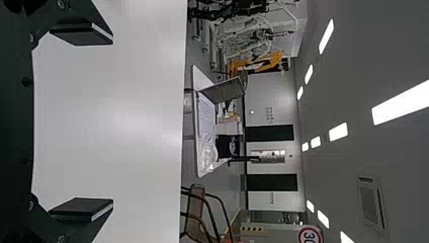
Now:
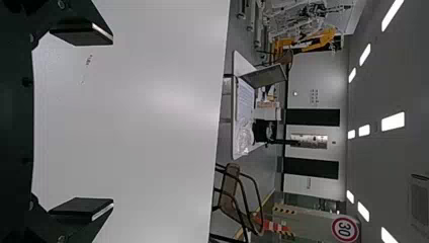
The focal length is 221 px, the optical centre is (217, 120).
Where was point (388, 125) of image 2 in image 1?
[334, 135]
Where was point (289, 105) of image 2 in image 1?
[247, 124]
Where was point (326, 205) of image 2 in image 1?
[289, 217]
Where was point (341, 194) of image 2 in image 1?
[302, 205]
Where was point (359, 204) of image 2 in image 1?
[319, 212]
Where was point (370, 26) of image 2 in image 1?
[311, 49]
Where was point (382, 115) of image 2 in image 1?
[329, 127]
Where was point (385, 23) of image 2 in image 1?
[322, 47]
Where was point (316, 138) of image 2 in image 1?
[274, 153]
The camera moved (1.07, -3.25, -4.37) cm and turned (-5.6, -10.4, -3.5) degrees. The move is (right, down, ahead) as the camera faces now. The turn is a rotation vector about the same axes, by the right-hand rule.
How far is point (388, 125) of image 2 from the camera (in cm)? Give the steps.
In image 1: (334, 135)
Lens distortion: small
Corrected for the turn = (334, 135) rotated by (5.6, 10.4, 3.5) degrees = (390, 123)
Parallax in x = 390 − 388 = 2 px, too small to triangulate
Depth ≈ 483.1 cm
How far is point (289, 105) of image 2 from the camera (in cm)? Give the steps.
In image 1: (247, 124)
Lens distortion: small
Corrected for the turn = (247, 124) rotated by (5.6, 10.4, 3.5) degrees = (290, 105)
Parallax in x = 290 − 289 = 1 px, too small to triangulate
Depth ≈ 996.8 cm
